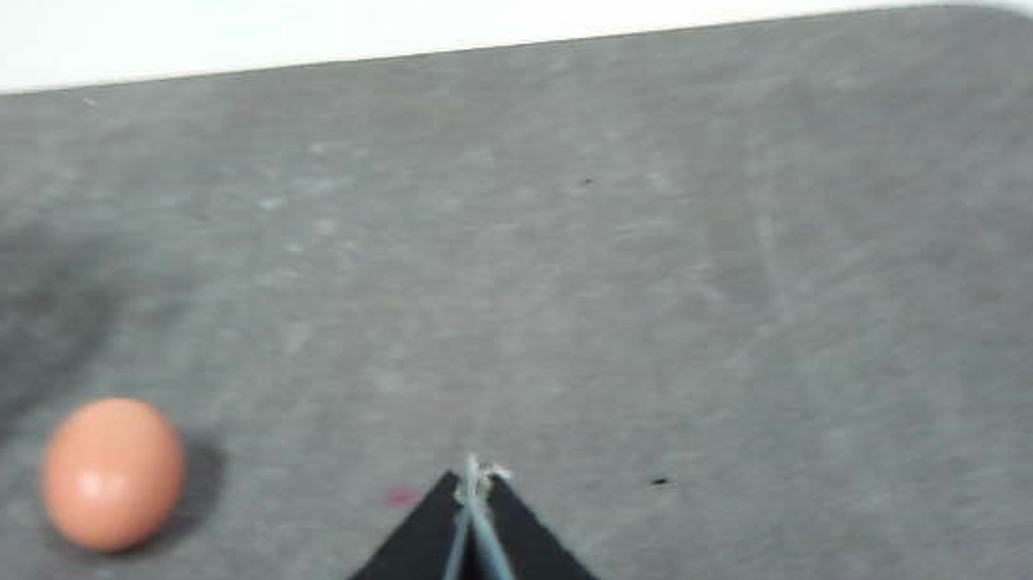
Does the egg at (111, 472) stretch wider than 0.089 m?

No.

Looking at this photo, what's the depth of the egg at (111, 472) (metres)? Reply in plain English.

In camera coordinates, the egg at (111, 472) has a depth of 0.272 m.

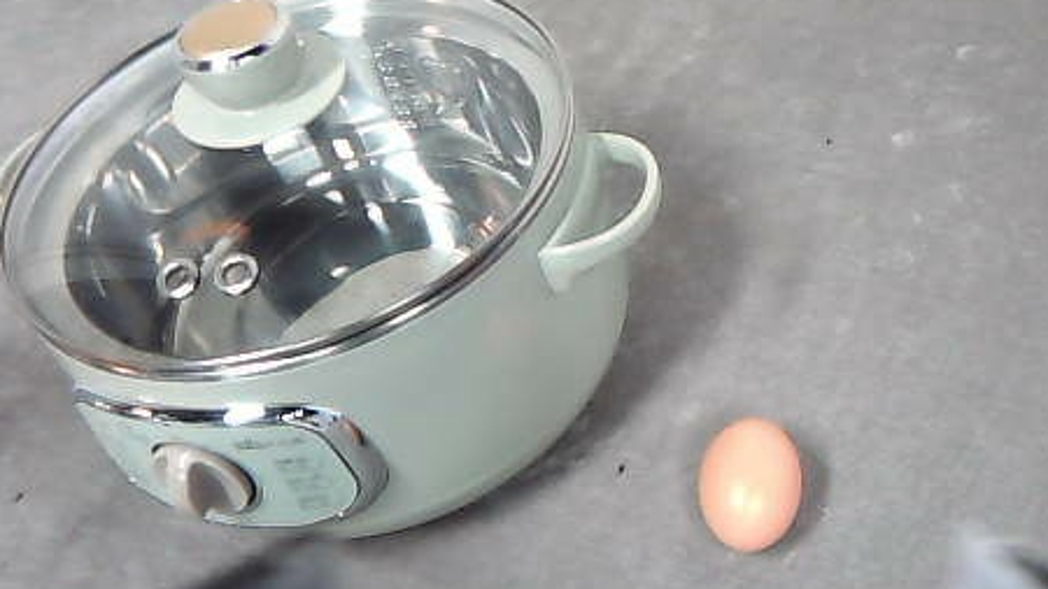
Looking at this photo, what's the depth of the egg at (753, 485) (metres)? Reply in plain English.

In camera coordinates, the egg at (753, 485) has a depth of 0.420 m.

